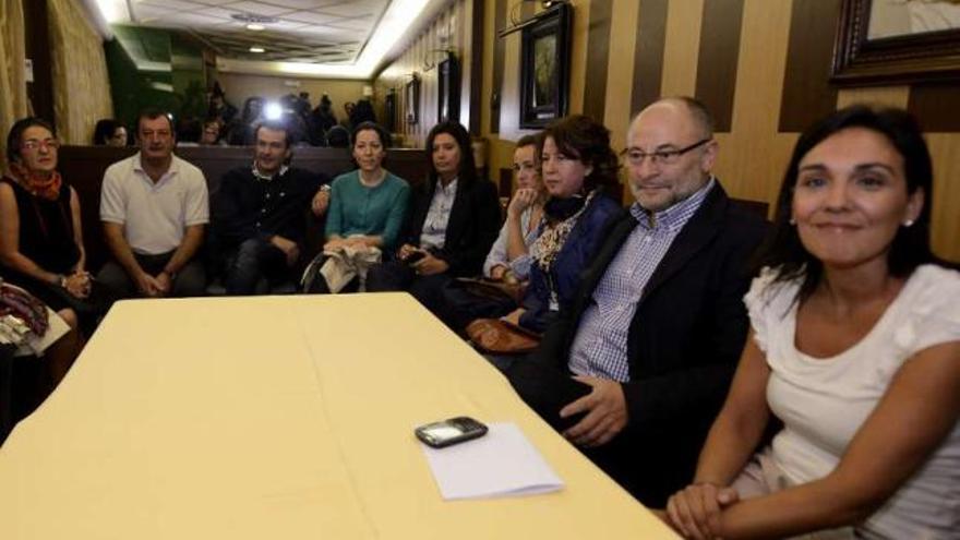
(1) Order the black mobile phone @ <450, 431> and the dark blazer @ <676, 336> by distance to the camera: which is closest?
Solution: the black mobile phone
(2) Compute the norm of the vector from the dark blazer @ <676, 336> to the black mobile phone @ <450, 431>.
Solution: 0.55 meters
